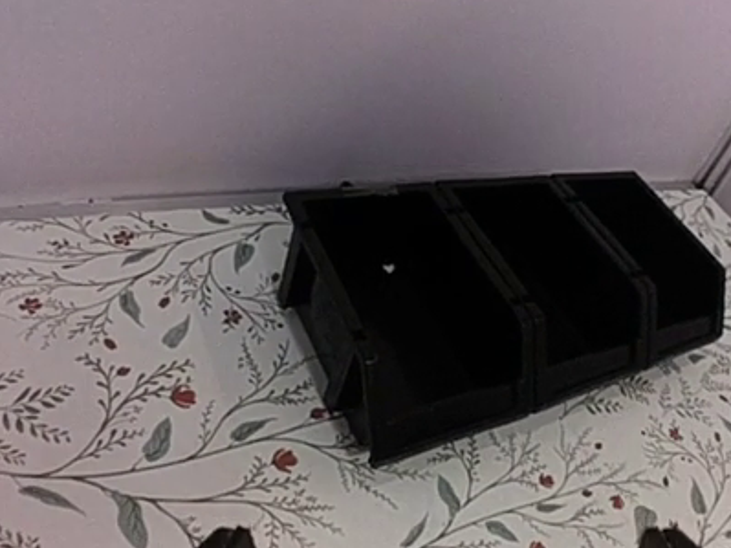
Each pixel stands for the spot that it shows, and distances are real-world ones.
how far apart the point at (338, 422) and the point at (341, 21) Approximately 29.7 centimetres.
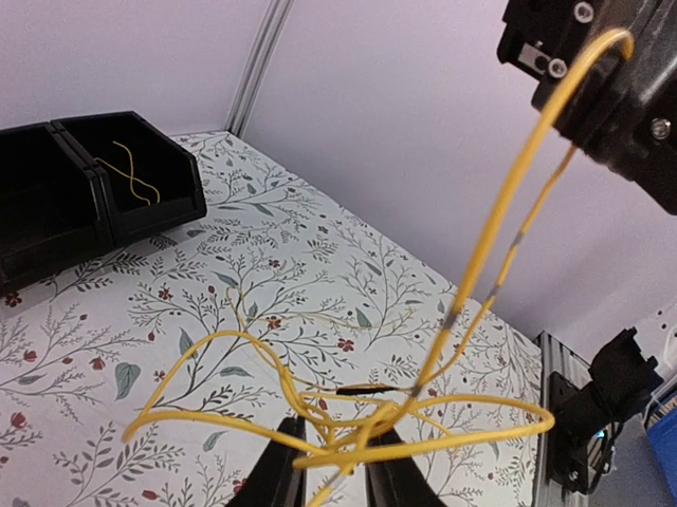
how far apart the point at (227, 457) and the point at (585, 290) Approximately 58.7 centimetres.
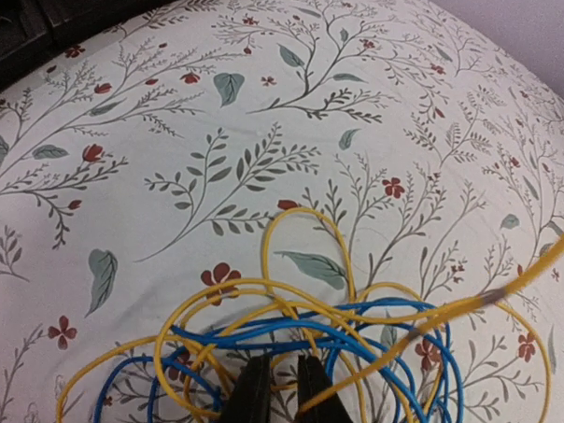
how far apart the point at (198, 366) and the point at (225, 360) Approximately 1.0 centimetres.
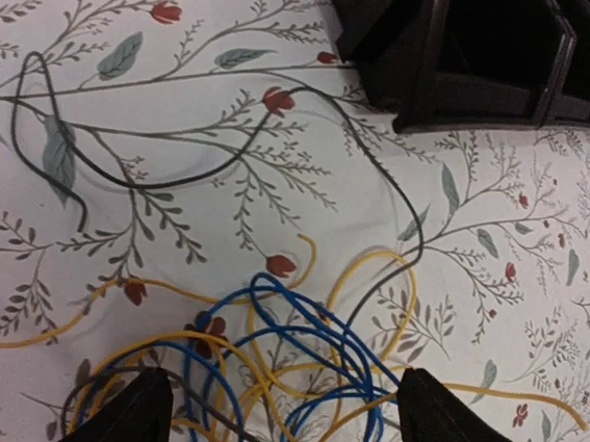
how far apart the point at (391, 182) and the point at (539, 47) Approximately 12.7 centimetres.
